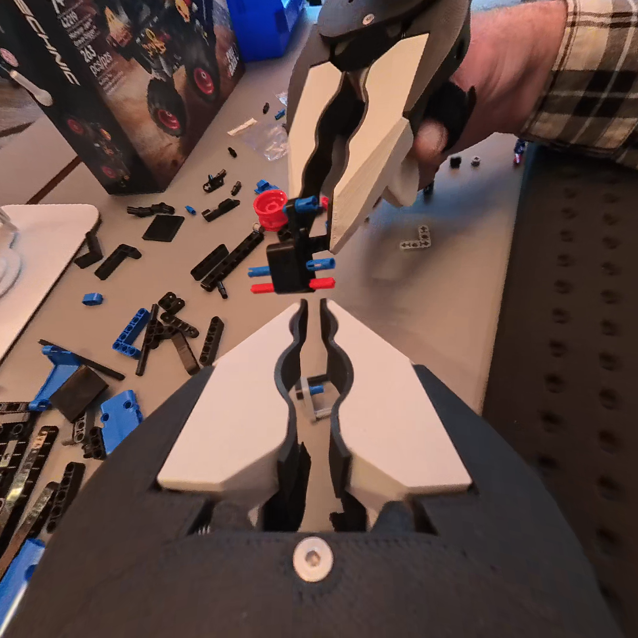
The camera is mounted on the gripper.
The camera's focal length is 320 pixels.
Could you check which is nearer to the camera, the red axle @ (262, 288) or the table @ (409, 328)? The red axle, I think.
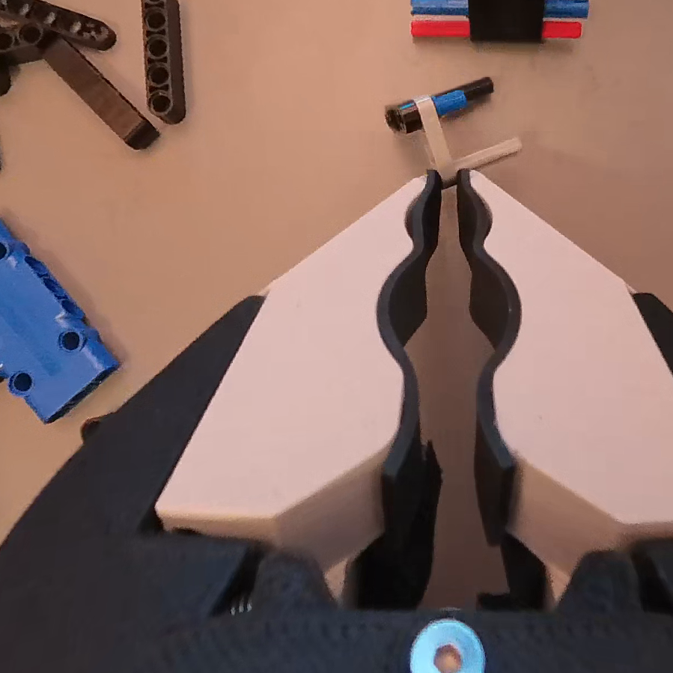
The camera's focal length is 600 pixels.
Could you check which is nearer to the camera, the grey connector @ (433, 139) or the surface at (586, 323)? The surface at (586, 323), I think.
